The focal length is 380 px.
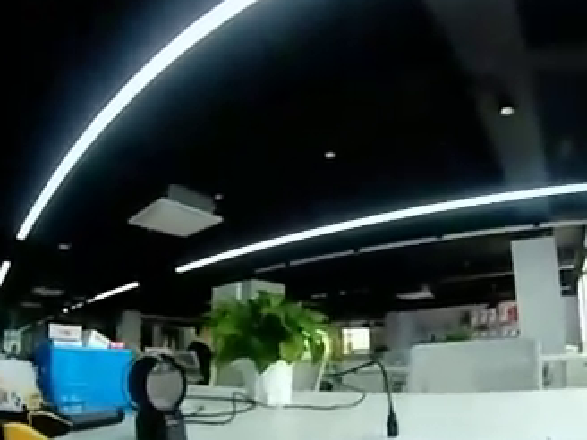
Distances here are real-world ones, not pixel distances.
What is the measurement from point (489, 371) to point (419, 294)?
168.20 inches

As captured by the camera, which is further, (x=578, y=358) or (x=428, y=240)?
(x=428, y=240)

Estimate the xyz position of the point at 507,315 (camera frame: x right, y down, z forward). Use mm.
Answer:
(2880, 1246, 4439)

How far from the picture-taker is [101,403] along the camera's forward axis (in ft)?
2.289

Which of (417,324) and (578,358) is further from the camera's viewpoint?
(417,324)

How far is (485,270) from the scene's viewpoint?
4757 mm

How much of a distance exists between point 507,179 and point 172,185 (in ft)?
11.679

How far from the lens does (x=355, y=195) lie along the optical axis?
13.639ft

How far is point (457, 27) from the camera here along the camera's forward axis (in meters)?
2.083

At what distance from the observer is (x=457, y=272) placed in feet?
16.172

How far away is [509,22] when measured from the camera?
1.930 metres

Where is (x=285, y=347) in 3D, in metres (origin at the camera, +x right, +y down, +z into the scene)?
(-0.028, 0.318, 0.929)

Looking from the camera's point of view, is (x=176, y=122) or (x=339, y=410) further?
(x=176, y=122)

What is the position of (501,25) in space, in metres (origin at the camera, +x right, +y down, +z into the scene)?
(1.174, -1.344, 1.968)

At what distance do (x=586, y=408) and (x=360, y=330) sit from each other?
16.043ft

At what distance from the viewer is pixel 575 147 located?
2.770 meters

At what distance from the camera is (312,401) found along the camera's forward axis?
0.944m

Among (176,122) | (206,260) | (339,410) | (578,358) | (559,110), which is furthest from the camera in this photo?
(206,260)

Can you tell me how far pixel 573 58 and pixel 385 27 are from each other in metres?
1.318

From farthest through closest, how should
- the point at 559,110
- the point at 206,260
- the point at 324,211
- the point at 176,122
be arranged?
the point at 206,260, the point at 324,211, the point at 176,122, the point at 559,110

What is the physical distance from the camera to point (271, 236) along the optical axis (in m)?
5.053

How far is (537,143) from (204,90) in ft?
9.377

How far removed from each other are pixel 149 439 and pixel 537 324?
16.875 feet
